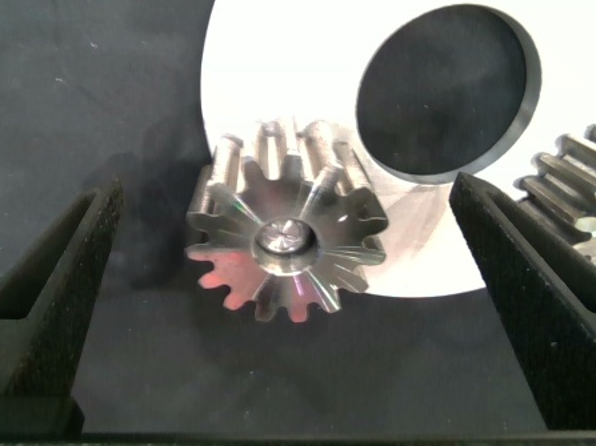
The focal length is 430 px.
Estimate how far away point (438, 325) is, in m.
0.168
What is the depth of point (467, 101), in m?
0.127
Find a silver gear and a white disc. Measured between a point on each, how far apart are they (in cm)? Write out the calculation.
Silver gear: pixel (287, 212), depth ~ 10.0 cm
White disc: pixel (304, 20), depth ~ 11.5 cm
Offset across the image ~ 5.1 cm
Depth offset = 11.5 - 10.0 = 1.5 cm
Total distance = sqrt(offset across the image**2 + depth offset**2) = sqrt(5.1**2 + 1.5**2) = 5.3 cm
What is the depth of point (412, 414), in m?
0.191
